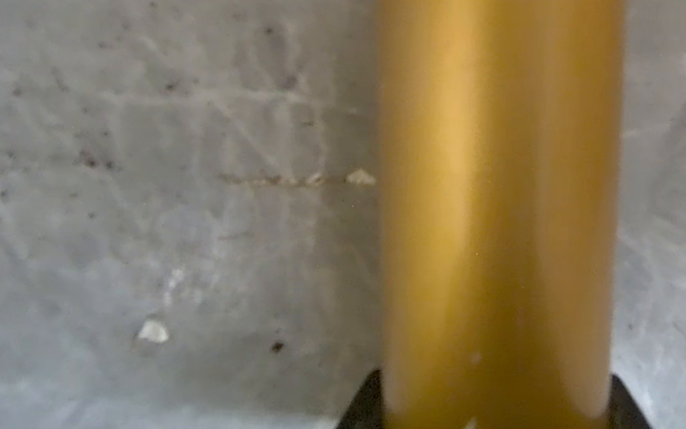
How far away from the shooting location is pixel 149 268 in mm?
99

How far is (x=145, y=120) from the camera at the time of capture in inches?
3.52

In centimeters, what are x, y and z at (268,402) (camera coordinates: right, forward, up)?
(-1.1, 10.8, -3.0)

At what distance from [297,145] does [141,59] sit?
2.5cm

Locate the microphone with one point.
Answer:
(501, 57)

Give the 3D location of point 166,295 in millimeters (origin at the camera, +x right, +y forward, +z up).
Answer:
(-27, 101, -11)

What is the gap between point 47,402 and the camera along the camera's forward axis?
11.0 centimetres

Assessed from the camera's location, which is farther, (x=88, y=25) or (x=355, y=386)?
(x=355, y=386)

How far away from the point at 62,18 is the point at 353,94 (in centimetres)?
4.2

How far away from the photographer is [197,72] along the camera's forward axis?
3.38 inches

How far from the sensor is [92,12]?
3.30 inches

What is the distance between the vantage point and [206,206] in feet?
0.309

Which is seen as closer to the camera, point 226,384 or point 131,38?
point 131,38

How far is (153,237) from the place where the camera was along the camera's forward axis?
0.097m

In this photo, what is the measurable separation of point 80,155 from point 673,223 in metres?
0.101

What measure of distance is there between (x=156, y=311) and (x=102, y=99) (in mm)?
34

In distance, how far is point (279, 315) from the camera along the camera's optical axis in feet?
0.331
